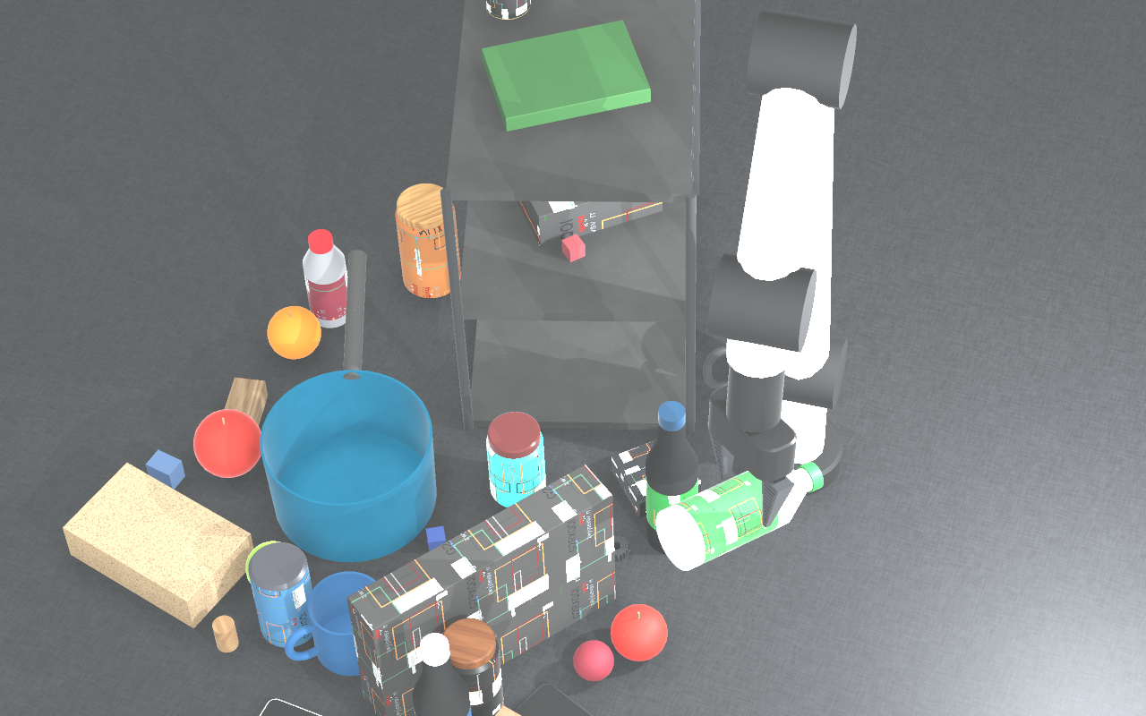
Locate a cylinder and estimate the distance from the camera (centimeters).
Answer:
(225, 634), 299.6 centimeters

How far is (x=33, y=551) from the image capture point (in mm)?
3124

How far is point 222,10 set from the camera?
3.714 metres

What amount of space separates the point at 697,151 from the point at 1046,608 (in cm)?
76.2

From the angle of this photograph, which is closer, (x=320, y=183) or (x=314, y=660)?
(x=314, y=660)

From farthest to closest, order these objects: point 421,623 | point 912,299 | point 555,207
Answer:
point 912,299 > point 555,207 > point 421,623

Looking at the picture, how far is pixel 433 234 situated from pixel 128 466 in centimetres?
47.0

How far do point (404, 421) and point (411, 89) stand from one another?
614 millimetres

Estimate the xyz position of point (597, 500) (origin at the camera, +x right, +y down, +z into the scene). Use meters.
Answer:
(0.027, 0.156, 2.898)

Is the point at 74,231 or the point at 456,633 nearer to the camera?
the point at 456,633

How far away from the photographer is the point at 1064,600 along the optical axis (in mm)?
3035

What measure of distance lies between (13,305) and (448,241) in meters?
0.709

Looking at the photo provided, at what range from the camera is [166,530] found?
3.069m

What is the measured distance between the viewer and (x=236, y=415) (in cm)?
315.3

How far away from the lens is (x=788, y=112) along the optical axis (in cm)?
252.3

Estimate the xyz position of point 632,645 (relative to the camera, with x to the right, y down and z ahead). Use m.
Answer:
(0.066, 0.321, 2.960)

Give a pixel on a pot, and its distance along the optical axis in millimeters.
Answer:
[350, 454], 3198 millimeters

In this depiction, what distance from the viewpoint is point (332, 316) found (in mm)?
3315

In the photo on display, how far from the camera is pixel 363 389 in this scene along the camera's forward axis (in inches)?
124.35
